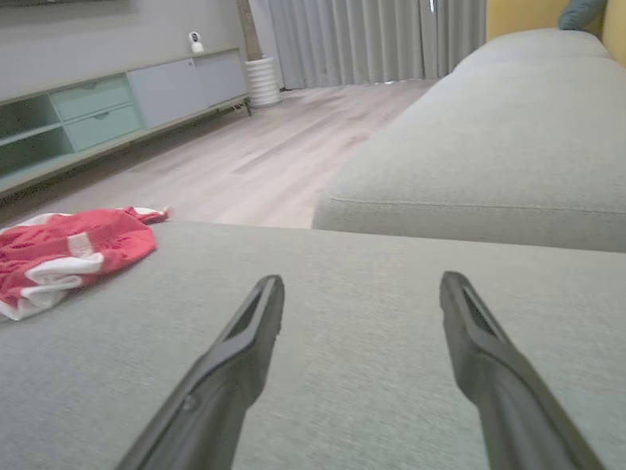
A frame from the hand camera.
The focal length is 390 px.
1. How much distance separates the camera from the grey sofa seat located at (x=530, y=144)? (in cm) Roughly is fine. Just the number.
53
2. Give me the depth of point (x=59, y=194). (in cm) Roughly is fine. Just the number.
221
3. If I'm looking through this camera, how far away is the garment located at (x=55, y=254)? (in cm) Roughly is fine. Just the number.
40
